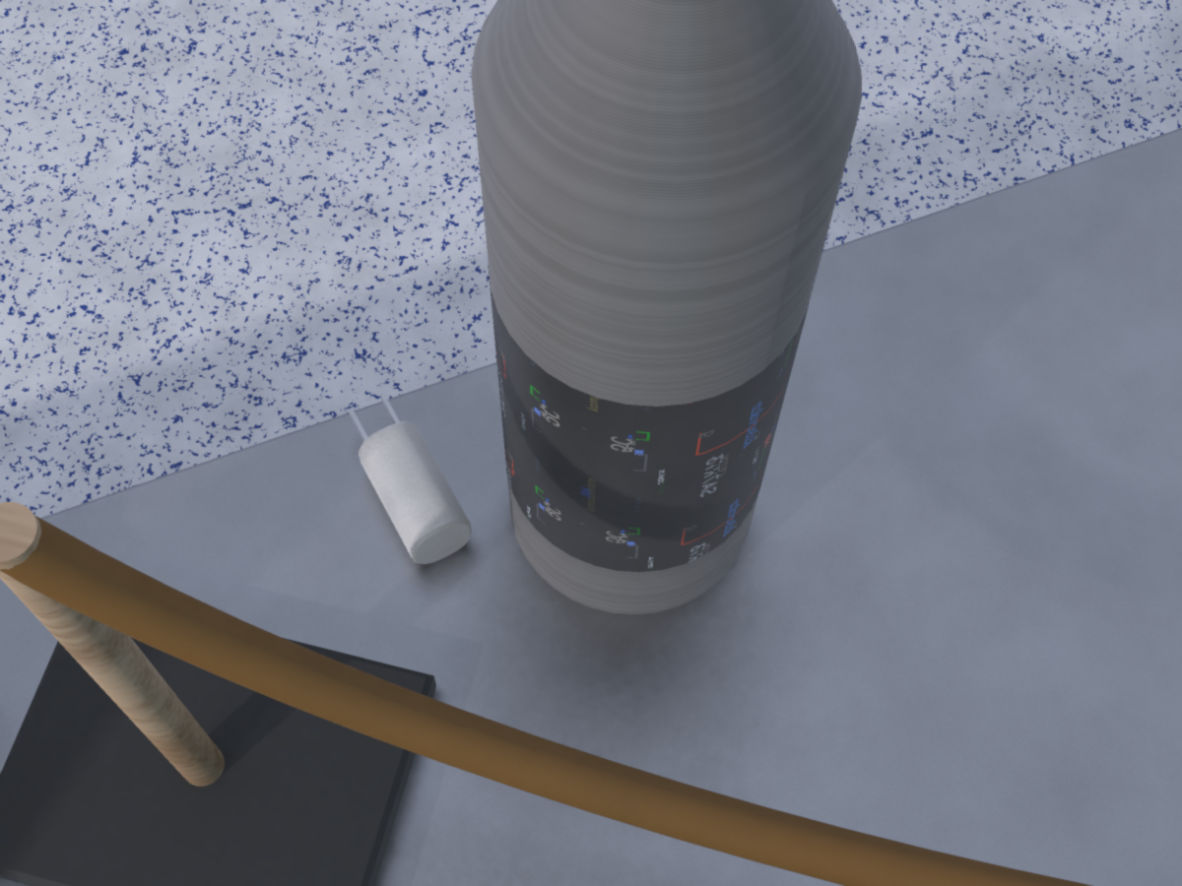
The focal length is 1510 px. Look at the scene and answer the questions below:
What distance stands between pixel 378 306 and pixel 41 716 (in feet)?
2.82

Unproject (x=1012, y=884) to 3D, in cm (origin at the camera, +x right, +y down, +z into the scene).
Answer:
(10.4, 10.9, 37.1)

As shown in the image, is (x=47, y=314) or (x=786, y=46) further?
(x=47, y=314)

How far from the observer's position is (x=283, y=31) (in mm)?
1467

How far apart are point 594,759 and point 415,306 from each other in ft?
3.22

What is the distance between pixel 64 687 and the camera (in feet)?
1.63

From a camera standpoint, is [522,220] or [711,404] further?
[711,404]

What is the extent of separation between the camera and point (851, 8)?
1.49m

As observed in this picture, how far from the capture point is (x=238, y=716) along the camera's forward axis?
0.49 m

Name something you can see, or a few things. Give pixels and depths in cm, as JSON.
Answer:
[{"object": "charger", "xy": [413, 489], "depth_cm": 52.0}]

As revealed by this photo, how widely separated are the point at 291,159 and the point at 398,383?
0.857ft

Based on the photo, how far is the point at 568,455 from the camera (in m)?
0.43

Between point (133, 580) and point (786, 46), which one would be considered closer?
point (786, 46)

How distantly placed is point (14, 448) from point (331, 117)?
423 millimetres

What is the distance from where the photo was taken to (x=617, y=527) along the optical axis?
1.510 feet

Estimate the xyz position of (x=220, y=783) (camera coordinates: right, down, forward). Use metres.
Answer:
(-0.119, 0.109, 0.485)

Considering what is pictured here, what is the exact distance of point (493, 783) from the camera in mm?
501

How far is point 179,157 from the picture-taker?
1.40 metres
